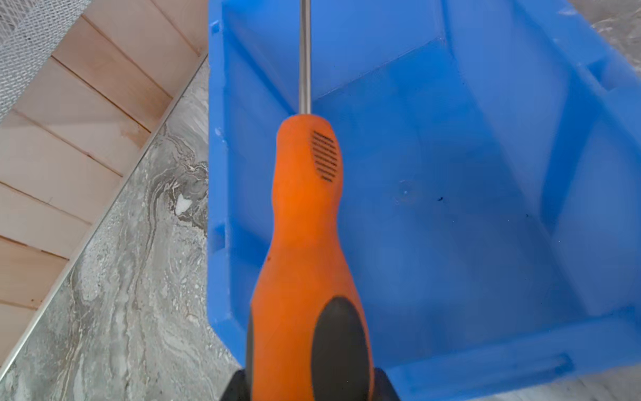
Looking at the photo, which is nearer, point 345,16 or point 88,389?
point 345,16

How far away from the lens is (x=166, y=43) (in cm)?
45.8

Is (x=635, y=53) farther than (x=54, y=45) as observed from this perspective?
No

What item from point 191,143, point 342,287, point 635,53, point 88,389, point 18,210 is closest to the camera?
point 342,287

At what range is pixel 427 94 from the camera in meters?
0.258

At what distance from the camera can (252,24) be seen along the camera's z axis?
9.31 inches

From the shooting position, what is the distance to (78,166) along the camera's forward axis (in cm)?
42.3

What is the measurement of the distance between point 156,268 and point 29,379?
0.156 meters

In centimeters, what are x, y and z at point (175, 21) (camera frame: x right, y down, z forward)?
(-19.5, -22.4, 45.8)

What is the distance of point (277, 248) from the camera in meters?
0.090

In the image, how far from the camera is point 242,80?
21.0 centimetres

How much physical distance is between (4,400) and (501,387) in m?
0.421

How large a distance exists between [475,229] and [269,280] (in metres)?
0.161

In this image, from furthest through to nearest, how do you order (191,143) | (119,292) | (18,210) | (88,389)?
(18,210) > (191,143) > (119,292) > (88,389)

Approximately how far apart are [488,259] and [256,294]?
0.516 ft

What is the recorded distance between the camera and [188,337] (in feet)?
0.878

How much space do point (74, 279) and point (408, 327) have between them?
13.14 inches

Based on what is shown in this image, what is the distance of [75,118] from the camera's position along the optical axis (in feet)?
1.329

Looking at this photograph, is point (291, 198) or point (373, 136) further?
point (373, 136)

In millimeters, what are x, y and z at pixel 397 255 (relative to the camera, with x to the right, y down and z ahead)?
(46, 31, 222)

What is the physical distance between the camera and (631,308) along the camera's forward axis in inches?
5.06

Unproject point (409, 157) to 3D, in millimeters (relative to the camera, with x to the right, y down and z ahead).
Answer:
(60, -28, 245)

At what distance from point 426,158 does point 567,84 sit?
12.2cm
